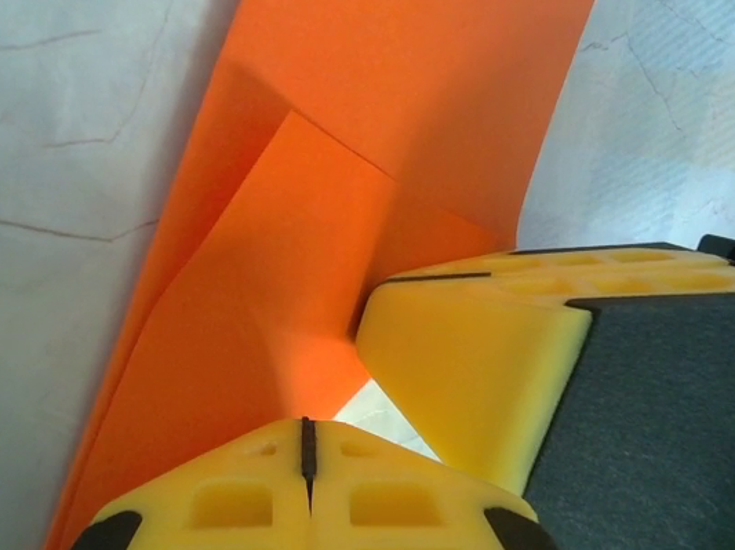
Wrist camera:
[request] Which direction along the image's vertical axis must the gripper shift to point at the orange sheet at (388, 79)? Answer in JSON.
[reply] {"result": "up"}
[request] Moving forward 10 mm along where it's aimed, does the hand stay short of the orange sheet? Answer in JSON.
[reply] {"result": true}
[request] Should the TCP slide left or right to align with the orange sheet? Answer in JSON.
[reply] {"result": "right"}
